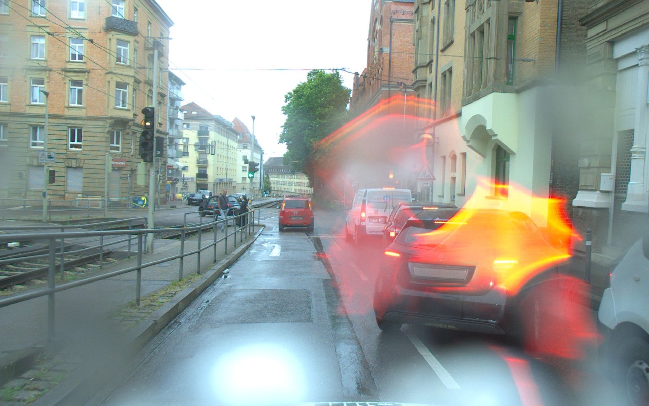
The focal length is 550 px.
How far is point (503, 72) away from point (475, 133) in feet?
10.2

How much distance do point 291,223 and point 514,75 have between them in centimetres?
1165

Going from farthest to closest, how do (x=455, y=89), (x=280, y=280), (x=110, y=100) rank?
(x=110, y=100) > (x=455, y=89) > (x=280, y=280)

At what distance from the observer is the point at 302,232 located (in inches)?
981

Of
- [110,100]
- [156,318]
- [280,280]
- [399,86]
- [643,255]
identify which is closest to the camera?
[643,255]

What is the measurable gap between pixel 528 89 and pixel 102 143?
132 feet

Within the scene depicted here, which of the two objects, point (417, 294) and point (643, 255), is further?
point (417, 294)

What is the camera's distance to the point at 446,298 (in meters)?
5.58

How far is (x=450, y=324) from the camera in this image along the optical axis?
18.1 ft

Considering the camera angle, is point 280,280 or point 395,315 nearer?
point 395,315

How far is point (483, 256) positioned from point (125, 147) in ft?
158

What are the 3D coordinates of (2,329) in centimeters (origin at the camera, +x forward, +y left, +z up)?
(501, 300, -114)

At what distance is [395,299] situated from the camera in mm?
5806

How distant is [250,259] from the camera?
13705 millimetres

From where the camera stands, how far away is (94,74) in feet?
156

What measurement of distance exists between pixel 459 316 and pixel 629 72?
30.2 ft

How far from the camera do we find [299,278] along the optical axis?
10357 millimetres

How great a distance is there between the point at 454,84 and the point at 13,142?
3964cm

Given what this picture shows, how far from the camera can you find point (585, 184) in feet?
43.0

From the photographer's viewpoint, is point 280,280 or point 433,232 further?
point 280,280

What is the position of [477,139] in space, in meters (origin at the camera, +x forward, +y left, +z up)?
(20.52, -5.54, 2.14)

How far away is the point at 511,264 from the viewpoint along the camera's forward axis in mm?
5406

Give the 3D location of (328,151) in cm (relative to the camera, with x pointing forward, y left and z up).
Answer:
(7647, 21, 643)
